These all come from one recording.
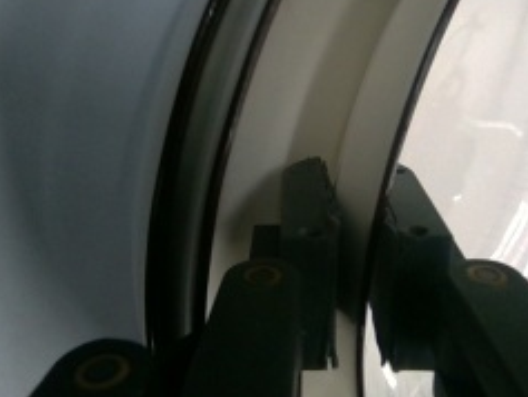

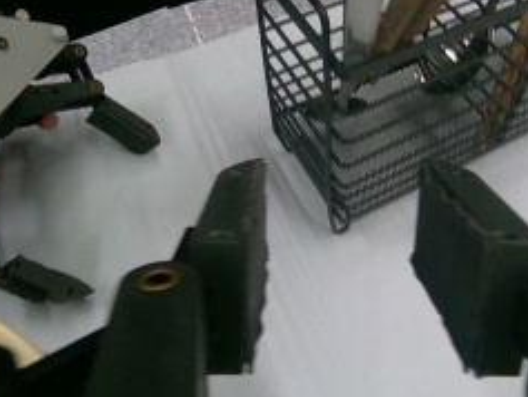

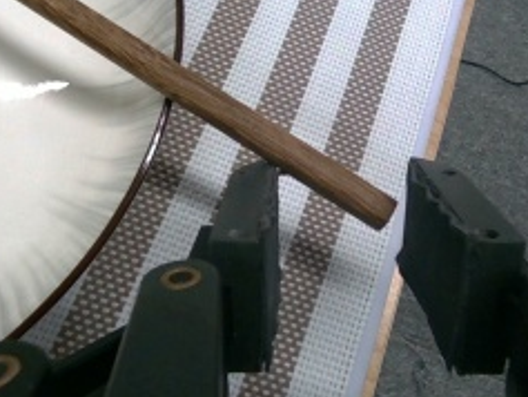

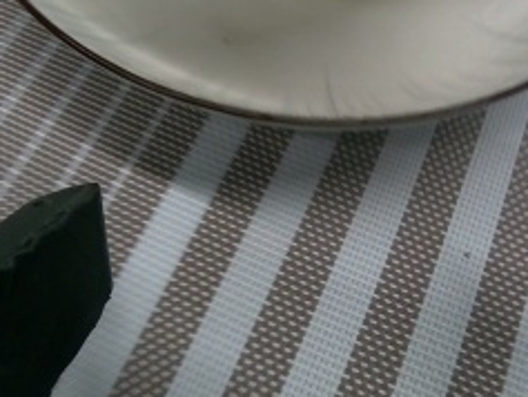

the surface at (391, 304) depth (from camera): 113 millimetres
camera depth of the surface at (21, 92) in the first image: 87 millimetres
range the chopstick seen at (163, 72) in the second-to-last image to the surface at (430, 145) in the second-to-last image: 102 millimetres
